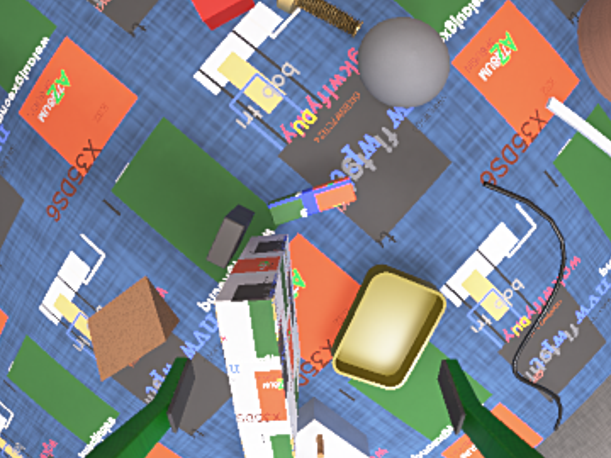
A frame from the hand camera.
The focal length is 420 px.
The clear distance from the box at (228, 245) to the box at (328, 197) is 1.4 cm.
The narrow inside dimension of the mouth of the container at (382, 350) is 6.4 cm.
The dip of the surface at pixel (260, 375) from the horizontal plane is 0 deg.
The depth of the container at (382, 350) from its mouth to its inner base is 2.0 cm.
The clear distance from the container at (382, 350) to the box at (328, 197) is 6.0 cm.
